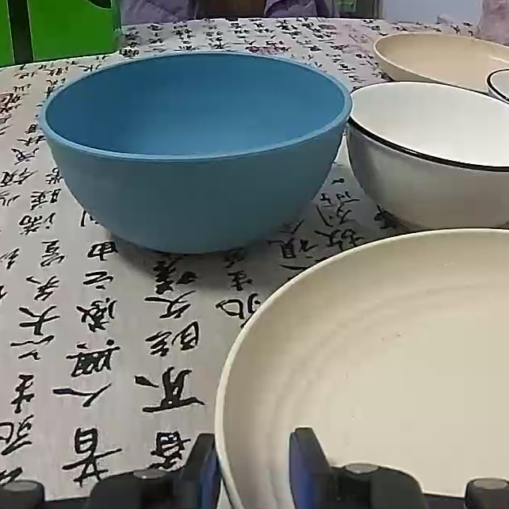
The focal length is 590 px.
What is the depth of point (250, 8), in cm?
118.7
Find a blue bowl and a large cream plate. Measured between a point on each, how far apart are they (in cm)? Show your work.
Blue bowl: pixel (241, 174), depth ~ 22.9 cm
Large cream plate: pixel (452, 357), depth ~ 21.3 cm
Gap in the image plane ~ 10.6 cm
Depth gap = 22.9 - 21.3 = 1.6 cm
Total distance = sqrt(gap in the image plane**2 + depth gap**2) = sqrt(10.6**2 + 1.6**2) = 10.7 cm
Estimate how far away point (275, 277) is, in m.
0.28
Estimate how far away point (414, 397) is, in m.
0.20
